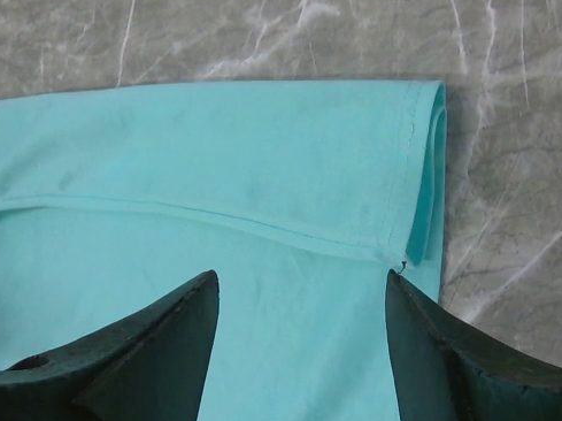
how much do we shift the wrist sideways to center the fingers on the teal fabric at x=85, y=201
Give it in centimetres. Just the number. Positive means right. -15.3
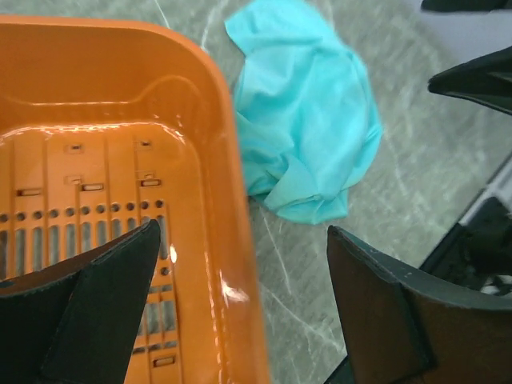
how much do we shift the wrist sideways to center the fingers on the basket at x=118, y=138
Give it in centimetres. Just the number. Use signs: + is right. -15.7
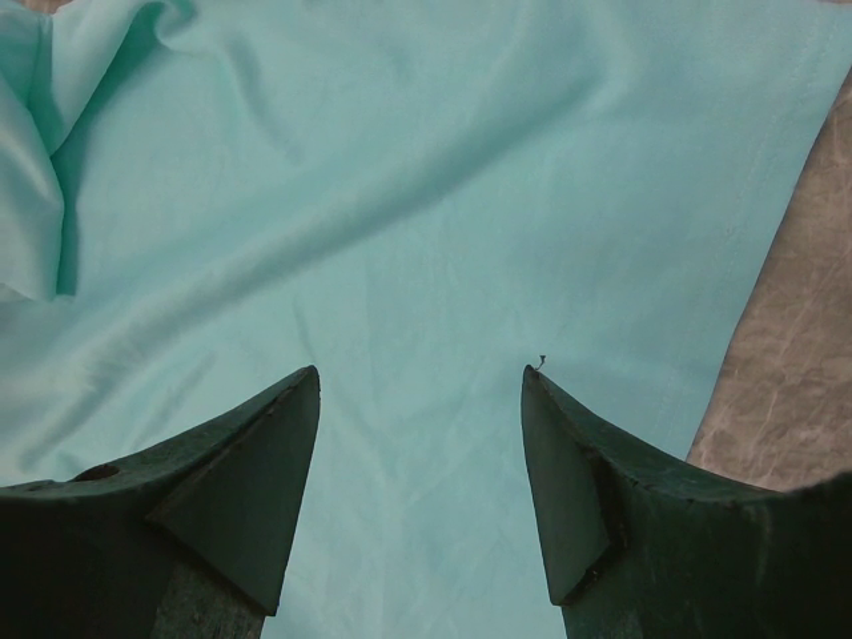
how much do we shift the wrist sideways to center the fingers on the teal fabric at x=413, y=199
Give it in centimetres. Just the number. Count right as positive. -0.7
